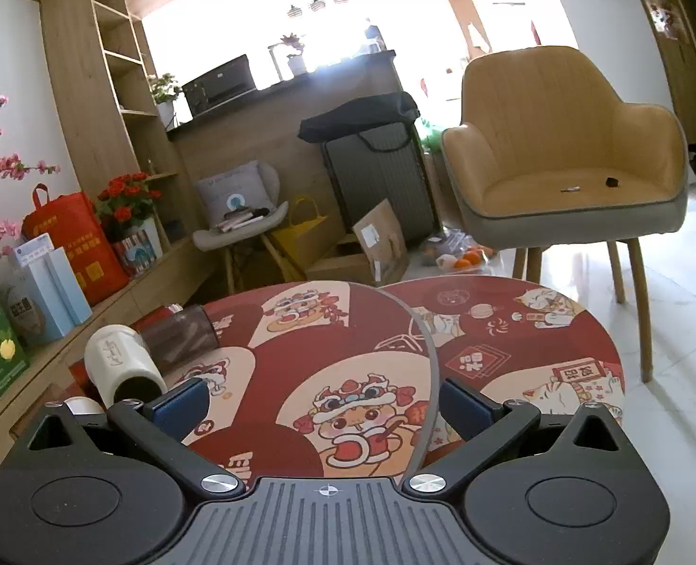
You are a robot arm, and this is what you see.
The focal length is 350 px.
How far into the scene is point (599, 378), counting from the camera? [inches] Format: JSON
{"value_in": 10.4}
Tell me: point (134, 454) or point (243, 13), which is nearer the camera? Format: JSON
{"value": "point (134, 454)"}
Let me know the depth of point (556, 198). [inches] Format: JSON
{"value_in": 23.4}
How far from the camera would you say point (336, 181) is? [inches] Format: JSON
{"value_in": 67.5}
